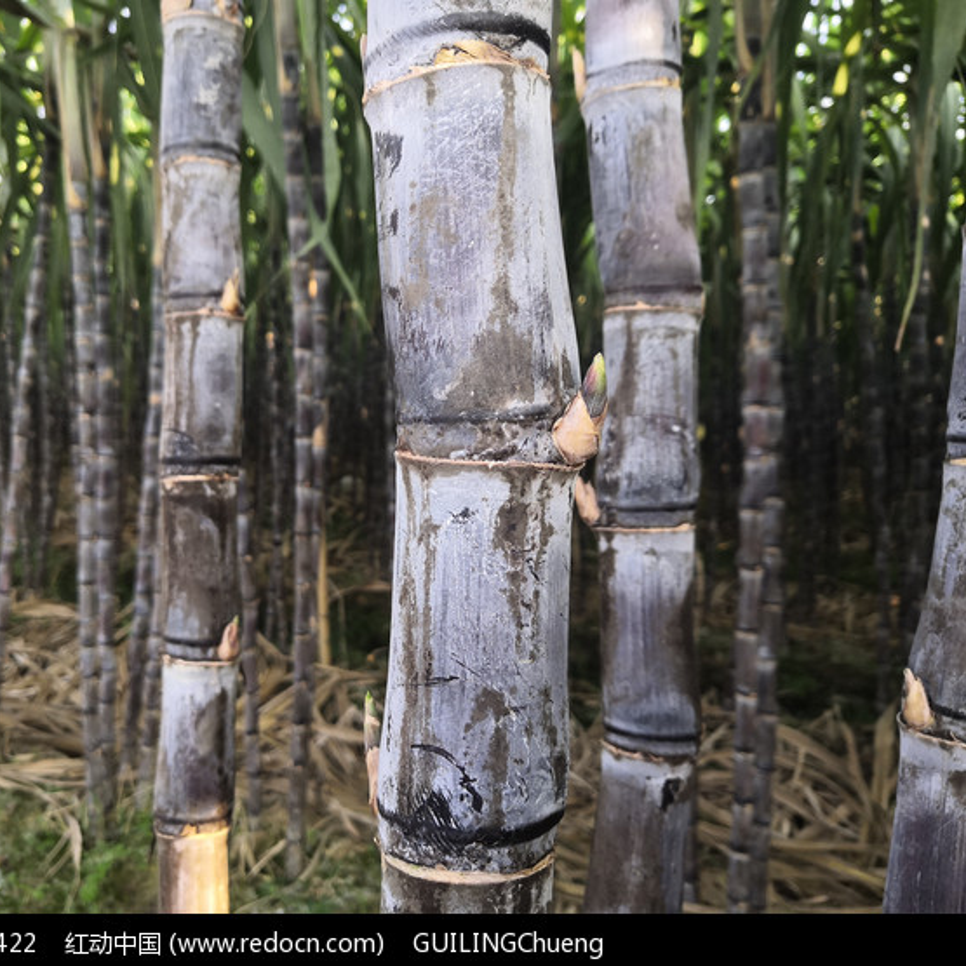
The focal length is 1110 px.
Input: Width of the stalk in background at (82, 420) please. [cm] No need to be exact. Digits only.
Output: 3
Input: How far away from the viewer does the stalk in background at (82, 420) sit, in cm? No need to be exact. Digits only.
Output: 185
